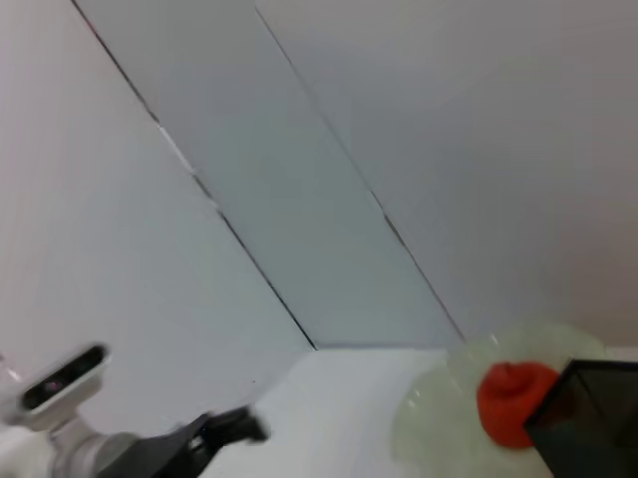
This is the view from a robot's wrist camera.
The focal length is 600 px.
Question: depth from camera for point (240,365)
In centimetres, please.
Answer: 106.0 cm.

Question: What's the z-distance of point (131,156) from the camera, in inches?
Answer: 39.2 in.

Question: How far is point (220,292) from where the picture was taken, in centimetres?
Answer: 105.2 cm.

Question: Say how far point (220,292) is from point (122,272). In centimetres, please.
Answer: 16.9 cm.

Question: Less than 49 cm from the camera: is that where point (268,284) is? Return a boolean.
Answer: False

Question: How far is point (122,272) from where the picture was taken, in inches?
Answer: 38.3 in.

